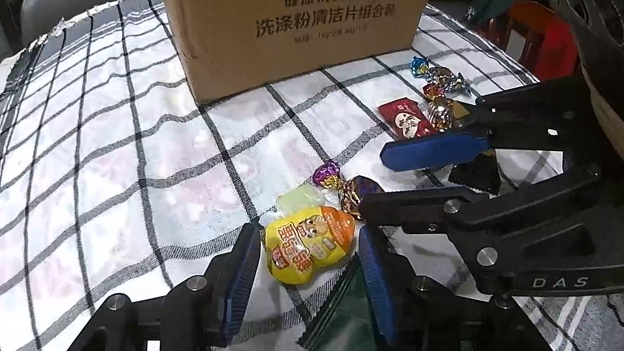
1. Looking through the camera, how would the red packet at x=405, y=117 have to move, left/right, up/down and forward/back, to end up at the dark green packet at x=341, y=332?
Left: 5.2 centimeters, down: 10.7 centimeters, back: 7.7 centimeters.
2. Direction in the image for moving the dark green packet at x=341, y=332 to the yellow packet at x=311, y=239? Answer up or down.
Up.
3. To reach the patterned cloth at x=107, y=185, does the yellow packet at x=311, y=239 need to go left or right, judging by the image?
Left.
4. vertically in the picture, does the dark green packet at x=341, y=332 go down or up to reach the patterned cloth at x=107, y=185?
Up.
